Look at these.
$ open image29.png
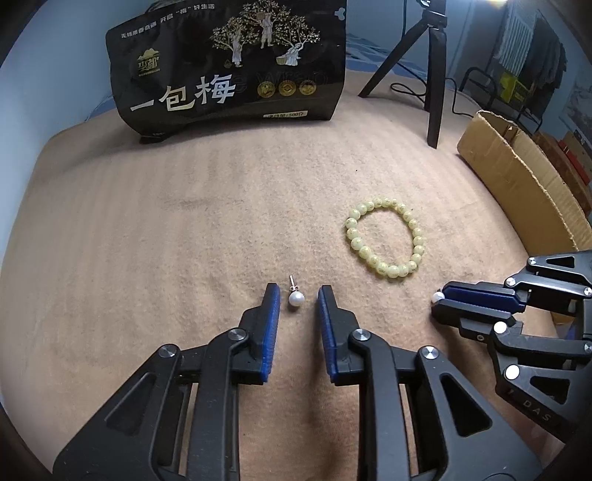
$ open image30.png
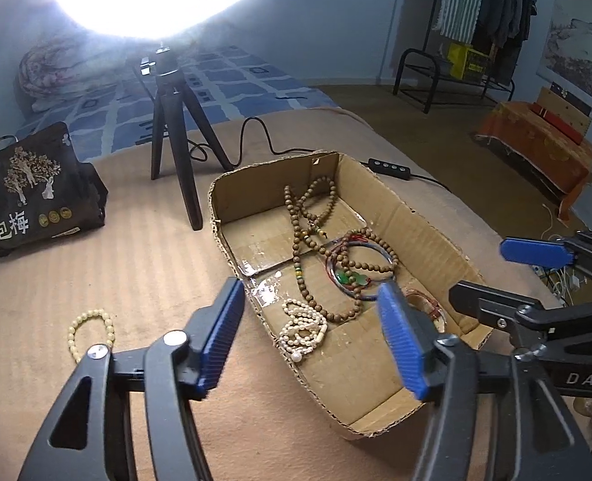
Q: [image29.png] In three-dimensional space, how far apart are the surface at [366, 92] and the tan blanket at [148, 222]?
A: I get 0.324 metres.
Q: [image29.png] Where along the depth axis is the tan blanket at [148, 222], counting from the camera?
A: Approximately 0.144 metres.
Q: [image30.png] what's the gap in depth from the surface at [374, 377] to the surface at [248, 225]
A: 0.104 metres behind.
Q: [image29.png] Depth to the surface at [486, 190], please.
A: It's about 0.190 metres away.
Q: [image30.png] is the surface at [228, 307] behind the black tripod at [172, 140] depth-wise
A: No
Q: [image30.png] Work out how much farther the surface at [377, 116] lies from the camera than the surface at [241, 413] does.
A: 1.209 metres.
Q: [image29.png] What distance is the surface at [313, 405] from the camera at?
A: 0.092 metres.
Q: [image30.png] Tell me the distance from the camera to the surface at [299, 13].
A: I'd estimate 1.249 metres.
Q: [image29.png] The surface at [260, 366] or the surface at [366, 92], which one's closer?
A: The surface at [260, 366], by the look of it.
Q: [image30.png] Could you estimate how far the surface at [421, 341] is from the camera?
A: The surface at [421, 341] sits about 0.077 metres away.
